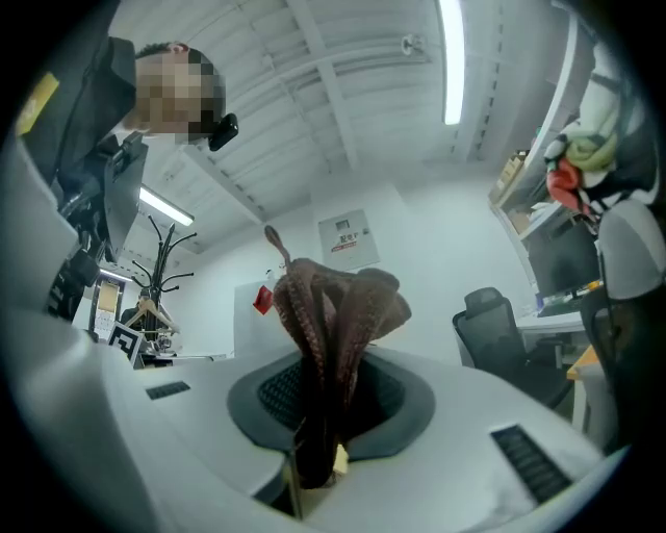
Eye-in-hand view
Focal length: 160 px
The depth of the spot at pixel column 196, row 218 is 187 cm.
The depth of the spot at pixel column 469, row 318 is 88 cm.
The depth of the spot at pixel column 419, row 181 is 162 cm.
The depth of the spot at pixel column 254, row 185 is 174 cm.
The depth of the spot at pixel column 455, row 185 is 147 cm.
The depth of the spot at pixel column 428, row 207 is 148 cm.
